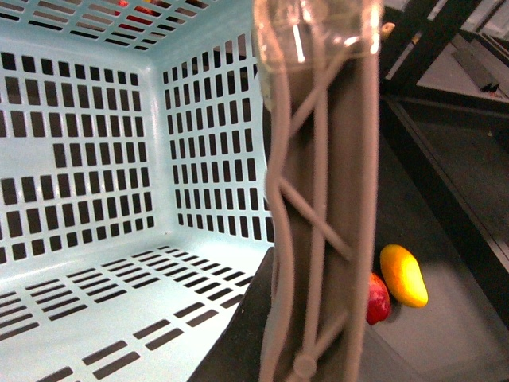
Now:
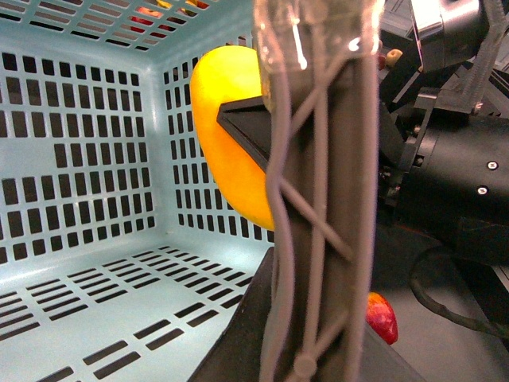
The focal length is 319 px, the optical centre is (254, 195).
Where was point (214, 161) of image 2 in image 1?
moved
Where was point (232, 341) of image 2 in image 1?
on the gripper
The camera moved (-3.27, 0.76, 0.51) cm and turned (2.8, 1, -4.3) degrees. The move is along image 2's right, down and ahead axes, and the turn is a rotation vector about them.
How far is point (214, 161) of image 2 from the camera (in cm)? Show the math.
Same point in image 1: it moved, so can't triangulate
Estimated depth: about 15.4 cm
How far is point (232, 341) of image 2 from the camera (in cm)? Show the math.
Same point in image 1: it moves with the camera, so can't triangulate
Estimated depth: about 6.4 cm
